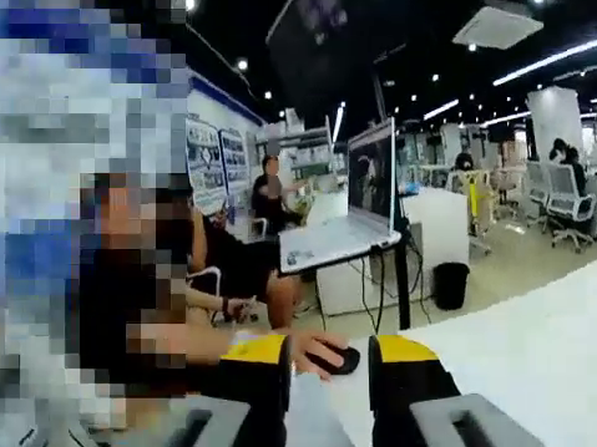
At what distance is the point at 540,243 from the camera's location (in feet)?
6.58

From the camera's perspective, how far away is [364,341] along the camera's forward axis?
43.6 cm

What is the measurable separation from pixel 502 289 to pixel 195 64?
3886mm

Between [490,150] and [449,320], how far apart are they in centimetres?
494.9

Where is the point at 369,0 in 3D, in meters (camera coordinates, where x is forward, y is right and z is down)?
(0.377, 0.129, -0.459)

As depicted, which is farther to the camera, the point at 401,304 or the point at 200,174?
the point at 200,174

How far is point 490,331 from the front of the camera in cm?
33.9

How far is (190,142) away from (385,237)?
255.3 cm

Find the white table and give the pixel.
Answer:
(577,346)

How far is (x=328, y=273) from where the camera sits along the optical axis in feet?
6.06

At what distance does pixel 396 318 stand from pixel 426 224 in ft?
2.32

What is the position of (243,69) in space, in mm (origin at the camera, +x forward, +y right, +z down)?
(3337, -869, -2261)

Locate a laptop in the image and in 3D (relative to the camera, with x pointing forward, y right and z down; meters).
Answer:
(353,197), at (0.788, 0.167, -0.080)

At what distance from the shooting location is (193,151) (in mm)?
2597

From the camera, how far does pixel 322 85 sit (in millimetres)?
666

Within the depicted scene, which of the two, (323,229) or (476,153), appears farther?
(476,153)

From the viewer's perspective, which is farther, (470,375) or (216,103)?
(216,103)

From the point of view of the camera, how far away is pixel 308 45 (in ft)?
2.03

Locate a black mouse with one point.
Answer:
(349, 360)

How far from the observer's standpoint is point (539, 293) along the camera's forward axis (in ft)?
1.21
